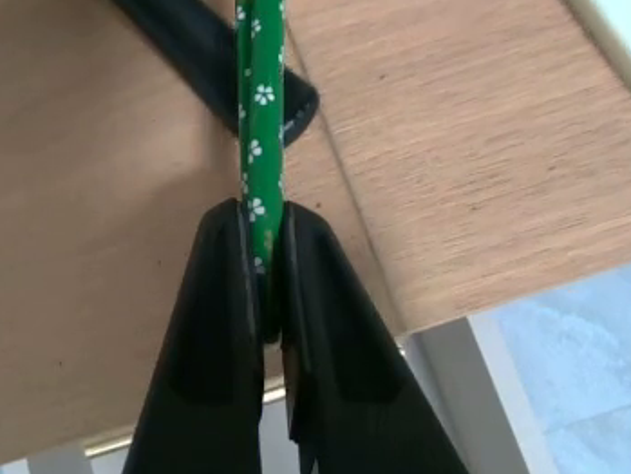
The real-world distance between the point at (x=461, y=82) and the black utensil @ (x=158, y=13) is approximately 8.8 cm.
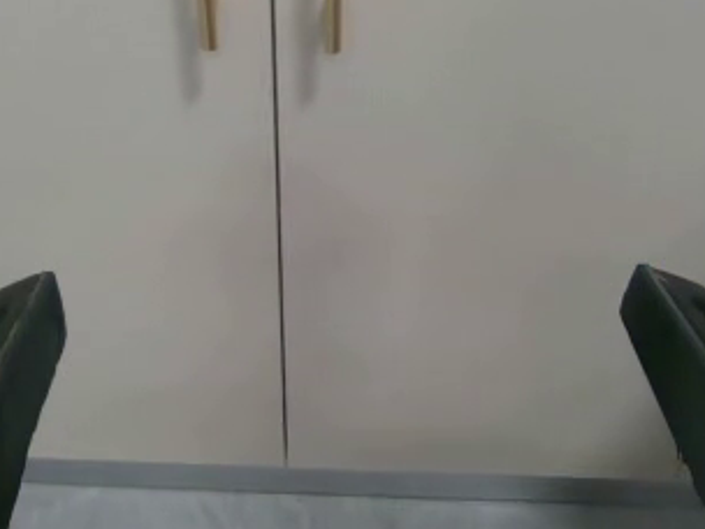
The real-world distance between the point at (x=100, y=493) and the point at (x=147, y=430) is approximately 16.9 cm.
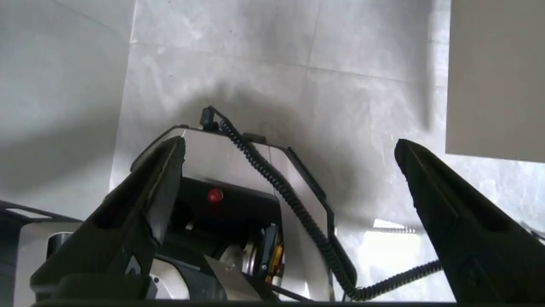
The real-world distance between the point at (x=392, y=220) and the point at (x=144, y=135) is approximately 77.1 cm.
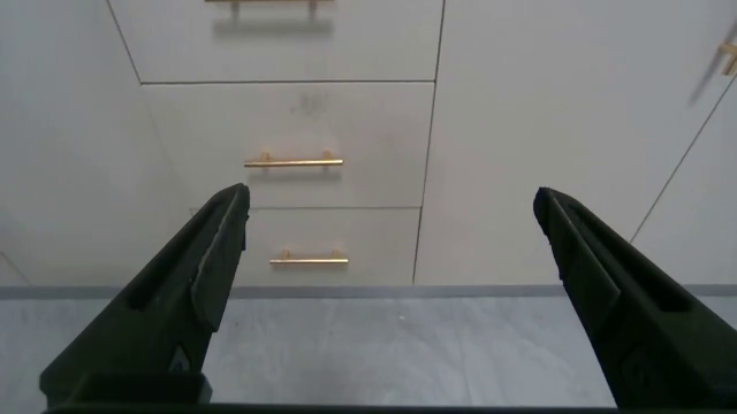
The real-world distance between the drawers @ (x=293, y=163) and the point at (x=253, y=178) is approximately 8.2 cm.
